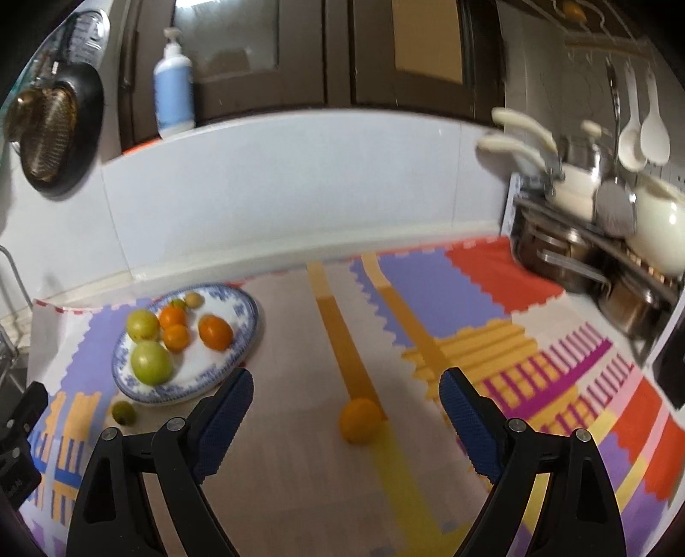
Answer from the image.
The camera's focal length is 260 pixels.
Can you see whether the orange at (x=360, y=420) or the surface at (x=378, y=128) is farther from the camera? Tell me briefly.
=> The surface at (x=378, y=128) lies farther out.
Let me check the distance from the surface at (x=272, y=284) to the orange at (x=360, y=420). Tell me briefly.
=> 25.4cm or so.
At what distance from the camera does the surface at (x=209, y=289) appear? Tell me briefly.
=> 36.4cm.
what is distance of the surface at (x=181, y=139) to the camera
Tell me briefly.
=> About 26.2cm from the camera.
In terms of depth, which comes first from the camera: the surface at (x=483, y=282) or the surface at (x=332, y=419)? Tell me briefly.
=> It's the surface at (x=332, y=419).
Estimate depth: the surface at (x=272, y=284). Tell me briefly.
=> That's 37.9cm.
How far does the camera sit from the surface at (x=362, y=291)? Tell me briefly.
=> The depth is 37.2cm.
